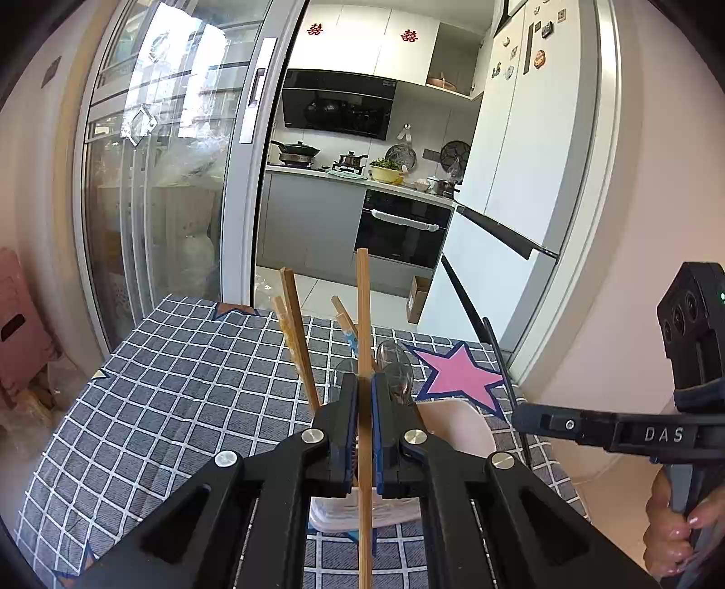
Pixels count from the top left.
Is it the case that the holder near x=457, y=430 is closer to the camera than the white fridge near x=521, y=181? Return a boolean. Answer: true
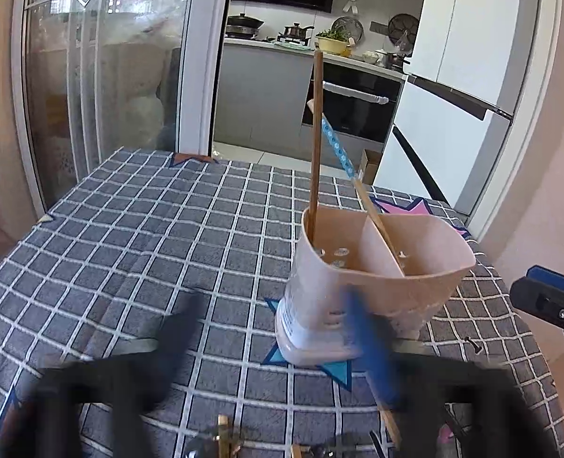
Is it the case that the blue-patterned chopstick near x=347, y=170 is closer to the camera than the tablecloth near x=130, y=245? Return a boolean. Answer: true
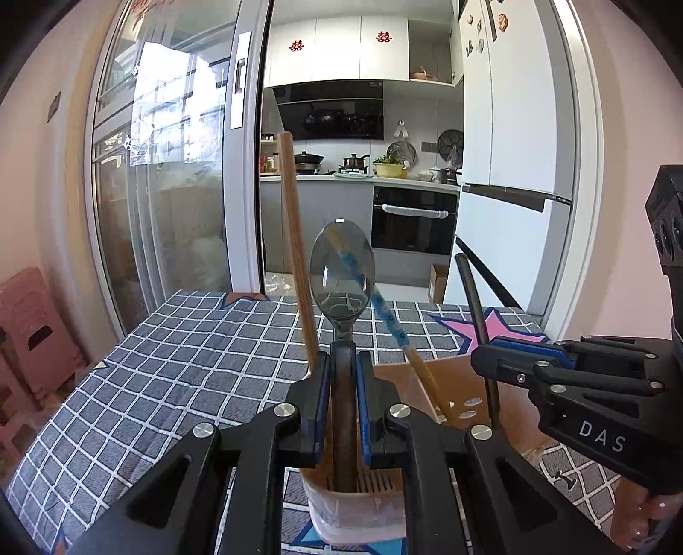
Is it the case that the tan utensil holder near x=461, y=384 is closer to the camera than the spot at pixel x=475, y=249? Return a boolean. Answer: true
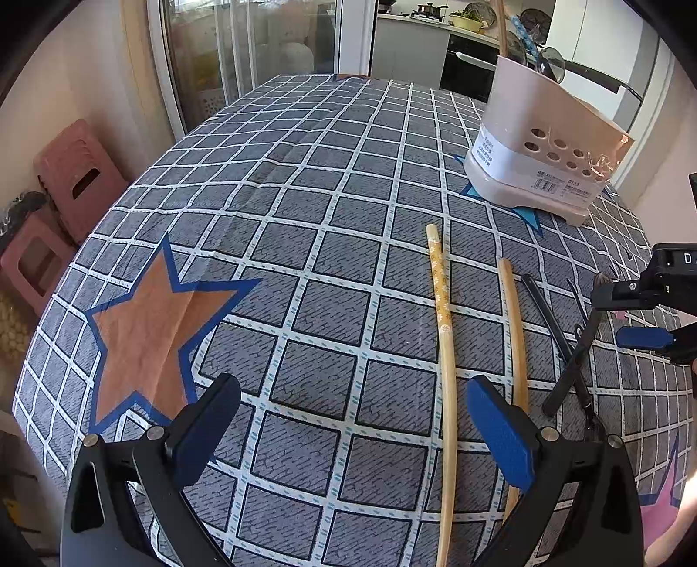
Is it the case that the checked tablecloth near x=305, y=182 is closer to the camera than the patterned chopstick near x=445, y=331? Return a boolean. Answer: false
